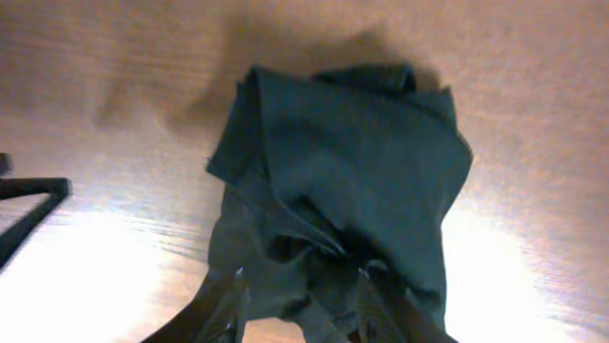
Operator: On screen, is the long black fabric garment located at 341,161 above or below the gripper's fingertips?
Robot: Above.
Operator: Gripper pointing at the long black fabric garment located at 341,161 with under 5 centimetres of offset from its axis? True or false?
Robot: True.
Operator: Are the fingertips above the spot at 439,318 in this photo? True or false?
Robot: True.
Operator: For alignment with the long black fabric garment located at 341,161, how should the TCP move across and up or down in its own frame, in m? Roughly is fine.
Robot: Right by 0.03 metres, down by 0.02 metres.
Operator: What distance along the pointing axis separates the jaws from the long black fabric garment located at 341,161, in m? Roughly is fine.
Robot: 0.14 metres.
